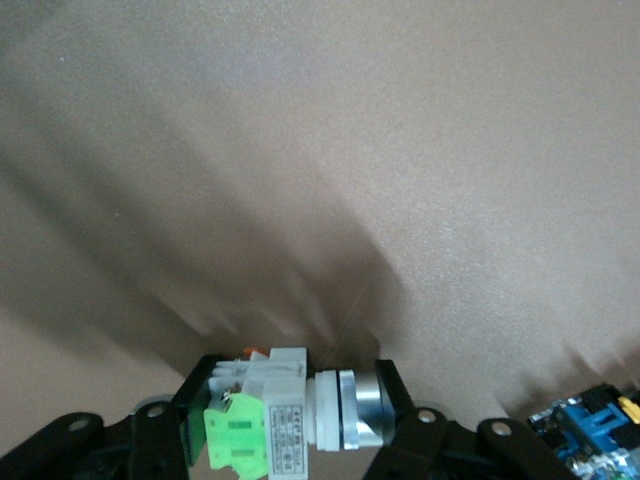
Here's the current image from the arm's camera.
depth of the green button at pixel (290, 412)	12.3 cm
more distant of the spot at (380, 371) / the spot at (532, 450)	the spot at (380, 371)
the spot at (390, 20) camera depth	11.8 cm
